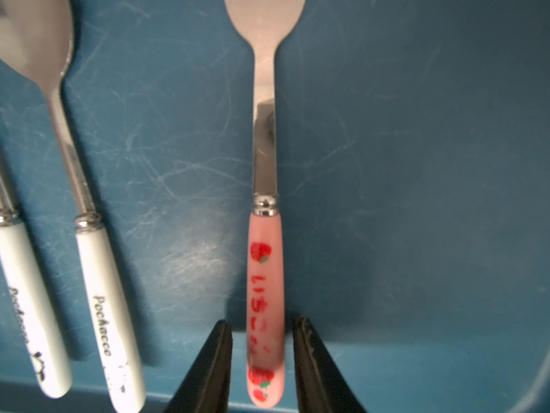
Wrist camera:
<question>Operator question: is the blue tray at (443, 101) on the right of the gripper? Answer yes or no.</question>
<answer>Yes.</answer>
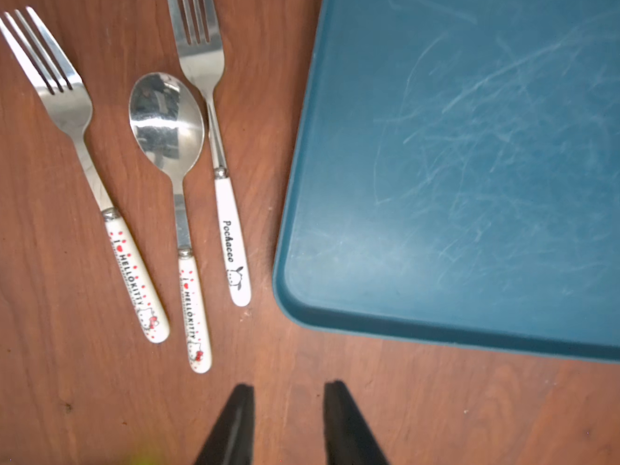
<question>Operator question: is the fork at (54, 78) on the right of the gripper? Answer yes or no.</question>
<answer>No.</answer>
